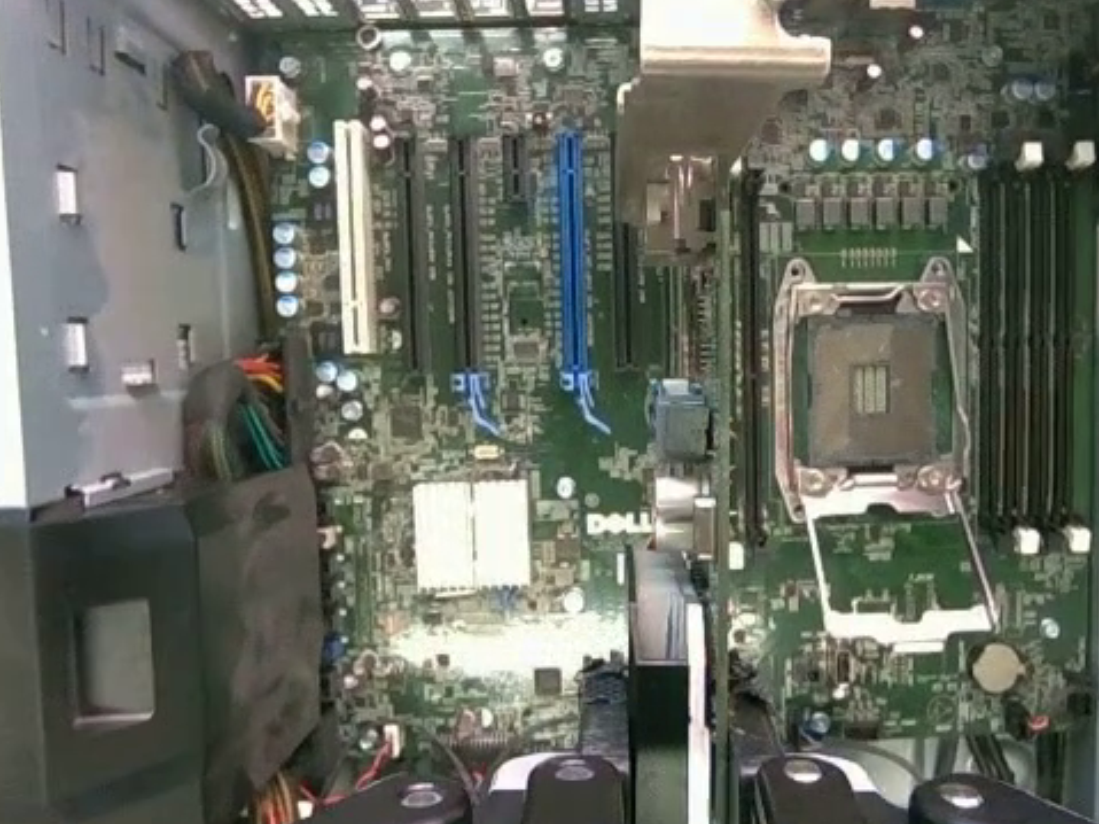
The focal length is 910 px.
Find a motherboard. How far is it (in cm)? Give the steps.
Position in the image: (870, 338)
Opposite edges: (308, 390), (1091, 335)
Span in pixels = √((1091 − 308)² + (390 − 335)²) = 785 px
True span ≈ 30.7 cm
Depth = focal length × true span ÷ span in pixels = 910 × 30.7 ÷ 785 = 35.6 cm
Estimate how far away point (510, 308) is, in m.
0.351
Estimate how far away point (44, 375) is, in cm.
21.6
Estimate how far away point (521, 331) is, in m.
0.352
